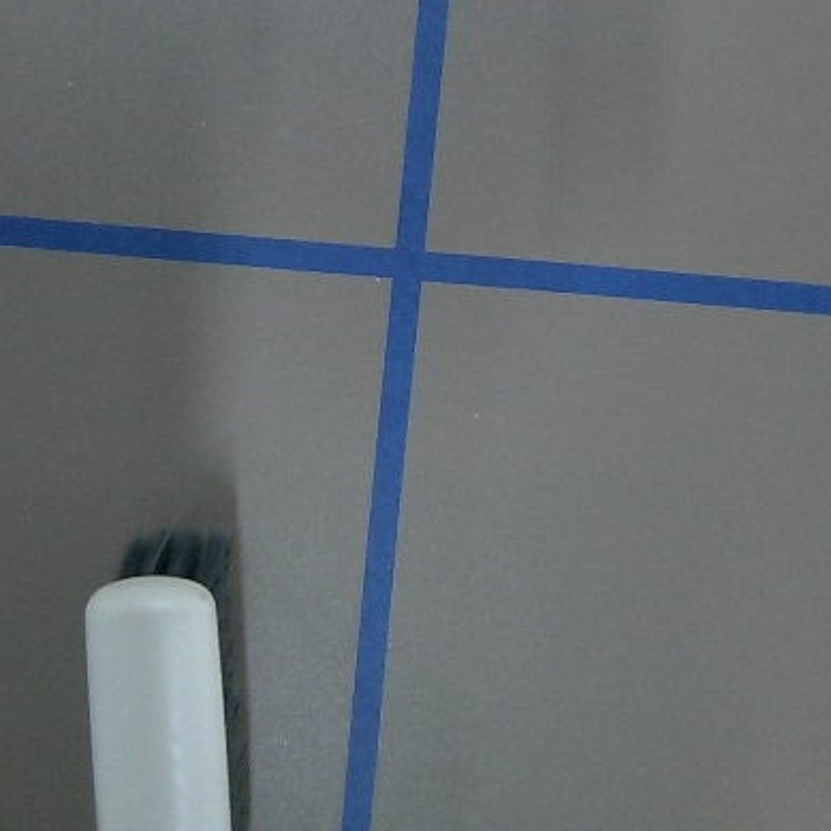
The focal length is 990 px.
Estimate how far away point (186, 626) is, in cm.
28.2
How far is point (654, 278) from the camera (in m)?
0.335
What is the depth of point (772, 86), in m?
0.332
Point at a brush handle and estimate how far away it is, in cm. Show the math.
Pixel: (159, 746)
Opposite edges: (89, 709), (224, 701)
Size in the image = sqrt((224 - 89)^2 + (709 - 701)^2) = 135 px
Real size ≈ 3.8 cm
Distance from the camera = focal length * real size / size in the image = 990 * 3.8 / 135 = 27.9 cm
